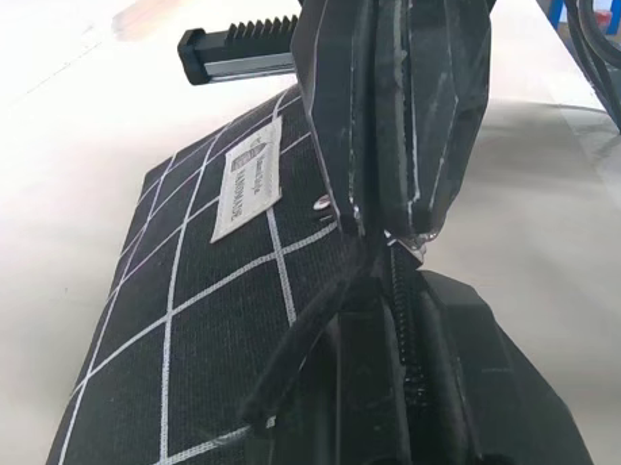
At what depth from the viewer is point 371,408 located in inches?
2.36

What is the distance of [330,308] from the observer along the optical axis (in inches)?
2.94

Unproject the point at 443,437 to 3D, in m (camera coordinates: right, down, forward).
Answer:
(0.015, 0.024, 0.059)

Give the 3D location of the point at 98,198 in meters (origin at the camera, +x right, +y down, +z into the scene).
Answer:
(-0.110, -0.018, 0.289)

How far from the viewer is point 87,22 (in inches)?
21.88

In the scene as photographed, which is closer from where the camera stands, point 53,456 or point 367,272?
point 367,272

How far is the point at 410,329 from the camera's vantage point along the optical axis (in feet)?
0.246

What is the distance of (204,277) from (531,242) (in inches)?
6.26

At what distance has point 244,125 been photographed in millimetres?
205

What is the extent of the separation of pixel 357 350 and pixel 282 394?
0.43 inches

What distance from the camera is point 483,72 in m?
0.086

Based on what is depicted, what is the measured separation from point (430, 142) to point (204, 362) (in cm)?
7.8

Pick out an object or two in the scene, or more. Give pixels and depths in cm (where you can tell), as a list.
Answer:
- black pull cord (298, 348)
- grid pouch (175, 348): 14.0 cm
- small white label (250, 176): 17.6 cm

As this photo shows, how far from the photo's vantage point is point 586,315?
0.664 feet

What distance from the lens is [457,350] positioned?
0.065 m

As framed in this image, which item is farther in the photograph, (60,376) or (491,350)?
(60,376)

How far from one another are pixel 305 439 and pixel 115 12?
0.612m

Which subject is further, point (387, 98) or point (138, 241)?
point (138, 241)
